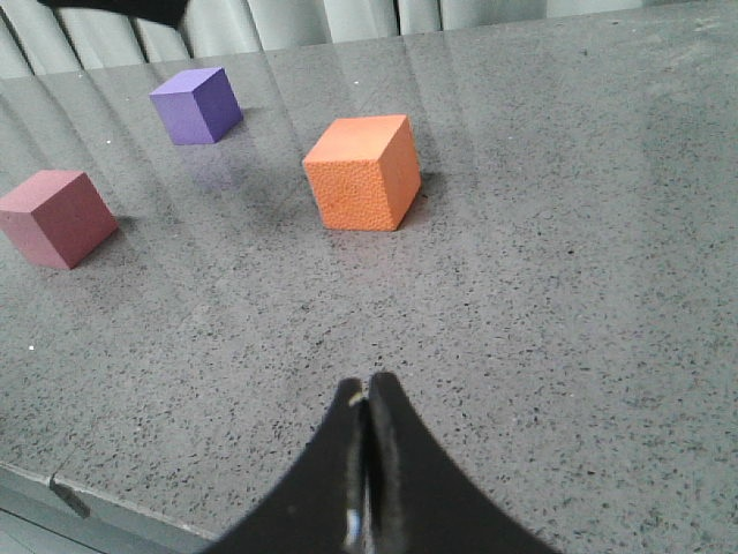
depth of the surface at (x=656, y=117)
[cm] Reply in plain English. The camera sees the surface at (x=656, y=117) at a depth of 43.7 cm.
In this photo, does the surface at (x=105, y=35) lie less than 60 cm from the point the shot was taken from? no
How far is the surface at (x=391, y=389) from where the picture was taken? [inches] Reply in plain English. The distance between the lens and the surface at (x=391, y=389) is 4.2 in.
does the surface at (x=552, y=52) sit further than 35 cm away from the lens yes
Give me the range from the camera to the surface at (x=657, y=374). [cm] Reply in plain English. The surface at (x=657, y=374) is at a depth of 26.7 cm.
